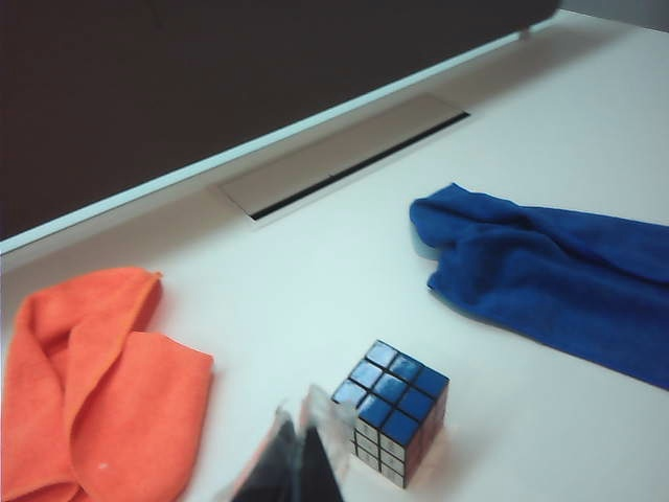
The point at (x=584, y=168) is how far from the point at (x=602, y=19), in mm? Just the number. 604
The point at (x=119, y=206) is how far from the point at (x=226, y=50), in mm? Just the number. 225
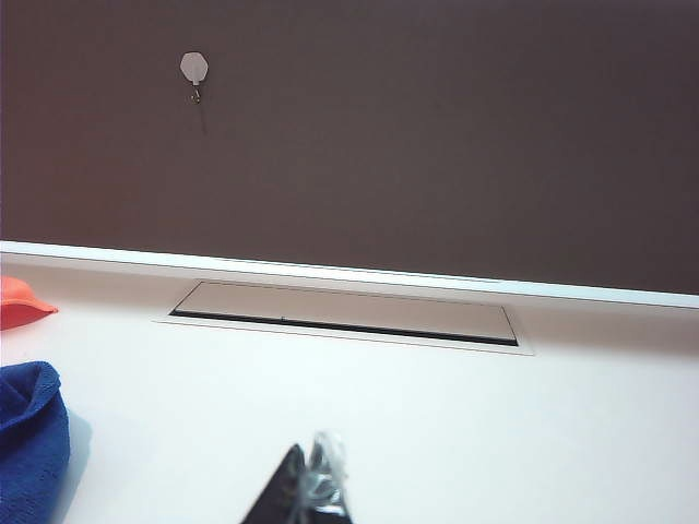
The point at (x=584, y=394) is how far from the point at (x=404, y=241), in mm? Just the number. 266
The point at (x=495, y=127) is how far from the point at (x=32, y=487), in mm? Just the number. 516
